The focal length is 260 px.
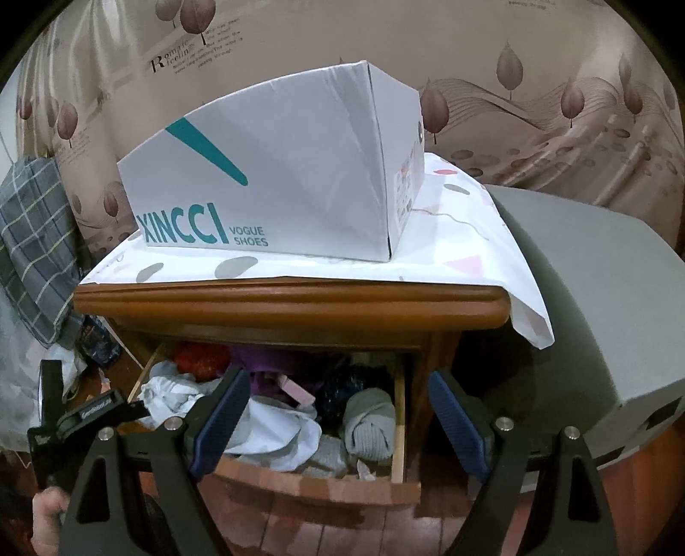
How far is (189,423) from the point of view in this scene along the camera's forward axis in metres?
0.068

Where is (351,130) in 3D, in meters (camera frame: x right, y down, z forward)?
(0.007, -0.078, 0.106)

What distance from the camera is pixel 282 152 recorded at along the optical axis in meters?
0.121

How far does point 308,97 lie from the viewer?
0.099 metres

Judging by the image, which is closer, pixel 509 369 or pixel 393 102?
pixel 393 102

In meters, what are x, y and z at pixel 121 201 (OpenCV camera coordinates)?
(-0.613, -0.266, 0.522)

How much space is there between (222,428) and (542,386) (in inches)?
10.09

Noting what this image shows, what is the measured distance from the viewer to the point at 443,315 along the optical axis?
0.443 feet

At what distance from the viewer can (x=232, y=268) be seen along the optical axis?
166 mm

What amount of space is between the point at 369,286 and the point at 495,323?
77 millimetres

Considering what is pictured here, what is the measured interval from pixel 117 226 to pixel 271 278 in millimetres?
783

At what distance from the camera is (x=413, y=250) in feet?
0.514

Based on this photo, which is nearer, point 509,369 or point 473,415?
point 473,415

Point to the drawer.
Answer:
(317,483)

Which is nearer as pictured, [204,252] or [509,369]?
[204,252]

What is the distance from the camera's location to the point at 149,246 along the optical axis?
0.253 m

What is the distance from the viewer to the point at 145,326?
254 millimetres

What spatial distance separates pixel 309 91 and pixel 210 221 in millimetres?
125
